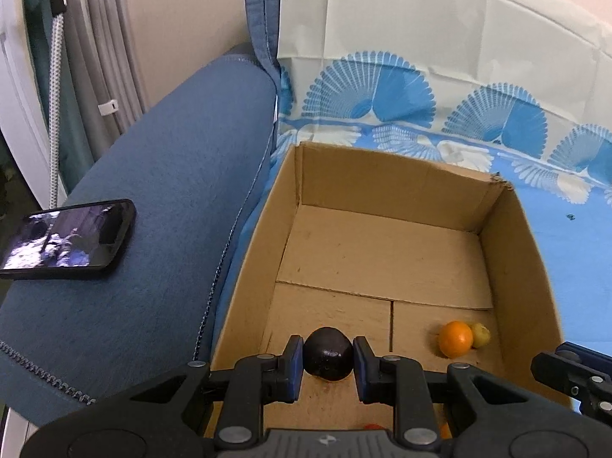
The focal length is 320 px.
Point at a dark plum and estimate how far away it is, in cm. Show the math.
Position in the image: (329, 359)
Opposite edges: (328, 326), (328, 381)
Size in the image = 381 - 326 = 55 px
Real size ≈ 2.5 cm
Distance from the camera = focal length · real size / size in the image = 320 · 2.5 / 55 = 14.5 cm
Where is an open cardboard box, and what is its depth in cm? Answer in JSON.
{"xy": [529, 255], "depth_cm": 29.1}
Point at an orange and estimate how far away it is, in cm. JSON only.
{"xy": [455, 339], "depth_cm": 29.4}
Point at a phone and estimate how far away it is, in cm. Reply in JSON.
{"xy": [68, 241], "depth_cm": 19.5}
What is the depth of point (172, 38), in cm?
61.9
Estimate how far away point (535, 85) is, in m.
0.49
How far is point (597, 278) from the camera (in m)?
0.41
